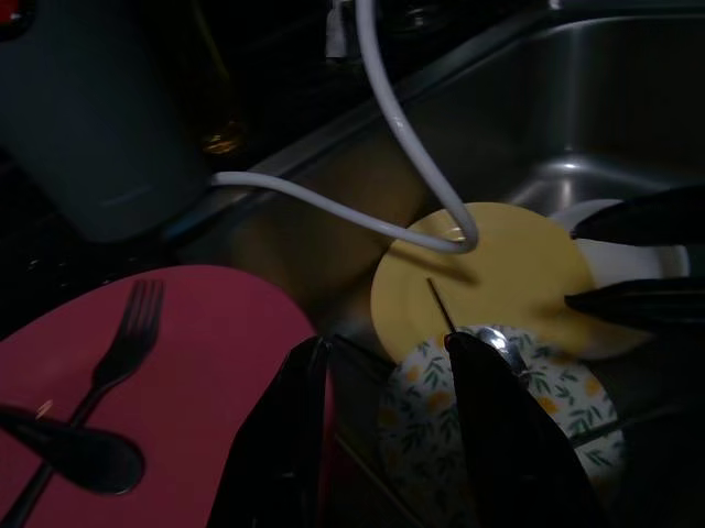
What's the spatial distance between the black fork near (x=117, y=352) and the white dish near (x=651, y=257), in mm?
419 millimetres

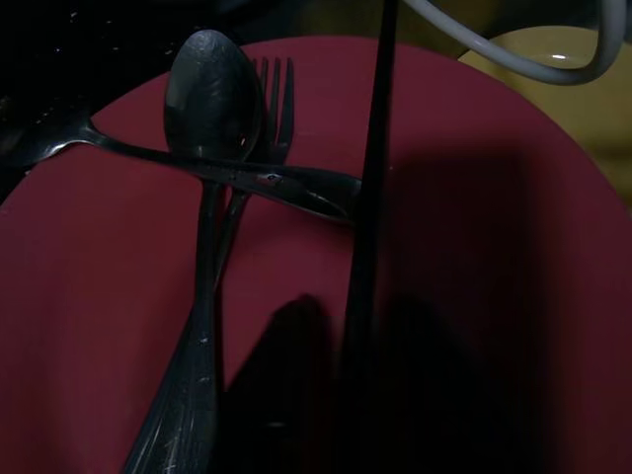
What's the spatial distance between the spoon near (x=208, y=95) and the fork near (x=275, y=99), in mm?
22 millimetres

